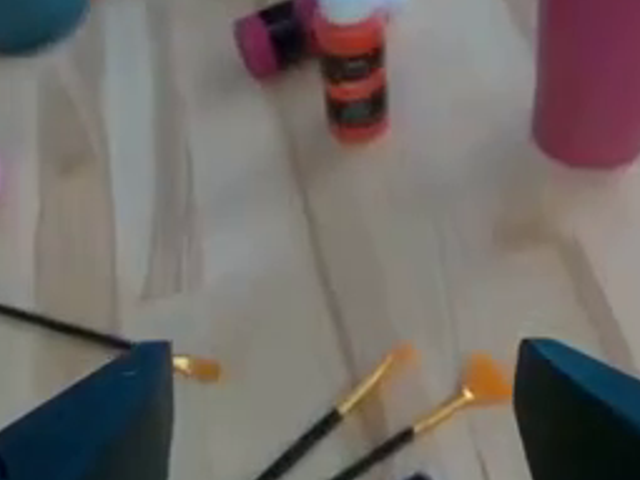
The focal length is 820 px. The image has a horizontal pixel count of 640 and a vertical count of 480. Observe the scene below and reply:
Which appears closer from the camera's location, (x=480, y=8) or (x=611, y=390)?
(x=611, y=390)

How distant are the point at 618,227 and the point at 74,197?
0.278m

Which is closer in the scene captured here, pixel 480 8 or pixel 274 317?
pixel 274 317

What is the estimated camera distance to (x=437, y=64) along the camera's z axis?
18.40 inches

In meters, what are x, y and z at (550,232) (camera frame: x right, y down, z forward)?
(0.109, -0.004, 0.393)

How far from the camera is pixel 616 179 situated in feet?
1.335

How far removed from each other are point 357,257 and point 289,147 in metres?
0.082

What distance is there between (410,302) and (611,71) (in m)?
0.133

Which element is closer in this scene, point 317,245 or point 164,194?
point 317,245

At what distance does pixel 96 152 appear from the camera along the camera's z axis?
1.494ft

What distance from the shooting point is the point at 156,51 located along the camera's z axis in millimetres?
499

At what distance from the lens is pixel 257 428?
1.148 ft

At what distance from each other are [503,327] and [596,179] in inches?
3.83

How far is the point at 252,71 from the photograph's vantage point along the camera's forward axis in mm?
466

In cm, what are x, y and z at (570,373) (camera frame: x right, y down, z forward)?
(2.9, 1.5, 9.6)

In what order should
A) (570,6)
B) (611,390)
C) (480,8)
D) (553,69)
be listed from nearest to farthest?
(611,390)
(570,6)
(553,69)
(480,8)

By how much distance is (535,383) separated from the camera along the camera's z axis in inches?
4.14

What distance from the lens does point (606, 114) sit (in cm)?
37.9

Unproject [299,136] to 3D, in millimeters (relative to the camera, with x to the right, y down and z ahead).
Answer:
(-11, -56, 446)

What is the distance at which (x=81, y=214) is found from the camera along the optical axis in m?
0.429

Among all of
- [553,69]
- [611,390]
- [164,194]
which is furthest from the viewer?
[164,194]

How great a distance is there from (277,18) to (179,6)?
0.099m

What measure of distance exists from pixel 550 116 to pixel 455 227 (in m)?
0.070
